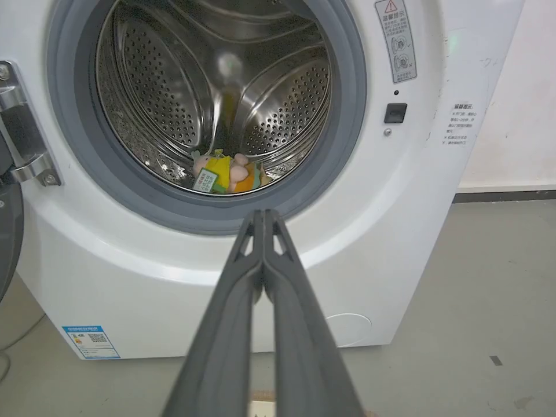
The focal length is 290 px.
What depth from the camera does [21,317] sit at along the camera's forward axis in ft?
2.08

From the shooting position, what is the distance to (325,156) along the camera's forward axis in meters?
0.35

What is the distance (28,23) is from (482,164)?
45.73 inches

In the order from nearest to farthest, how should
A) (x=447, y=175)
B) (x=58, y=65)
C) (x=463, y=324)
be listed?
1. (x=58, y=65)
2. (x=447, y=175)
3. (x=463, y=324)

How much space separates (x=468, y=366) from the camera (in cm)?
56.3

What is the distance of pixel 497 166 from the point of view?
95.8cm

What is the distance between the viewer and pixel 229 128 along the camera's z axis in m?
0.59

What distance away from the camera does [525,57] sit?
76.9cm

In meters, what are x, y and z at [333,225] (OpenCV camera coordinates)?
(0.077, 0.024, 0.406)

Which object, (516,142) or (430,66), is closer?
(430,66)

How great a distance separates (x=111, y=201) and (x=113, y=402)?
1.304 feet

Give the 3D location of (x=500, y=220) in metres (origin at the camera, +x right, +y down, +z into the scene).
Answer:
(0.739, 0.040, 0.945)

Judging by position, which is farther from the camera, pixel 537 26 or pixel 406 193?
pixel 537 26

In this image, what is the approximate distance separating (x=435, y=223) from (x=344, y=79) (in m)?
0.24

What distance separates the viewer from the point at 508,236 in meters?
0.88

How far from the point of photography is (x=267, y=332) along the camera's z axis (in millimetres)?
512

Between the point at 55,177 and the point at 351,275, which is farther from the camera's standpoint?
the point at 351,275

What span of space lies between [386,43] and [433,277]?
655mm

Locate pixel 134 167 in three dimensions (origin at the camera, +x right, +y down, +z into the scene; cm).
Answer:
(-21.3, -6.1, 40.7)

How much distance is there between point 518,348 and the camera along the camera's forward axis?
1.943ft

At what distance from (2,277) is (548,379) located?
0.91 metres

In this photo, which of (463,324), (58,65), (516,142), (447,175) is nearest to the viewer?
(58,65)

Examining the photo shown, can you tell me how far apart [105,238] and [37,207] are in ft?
0.29
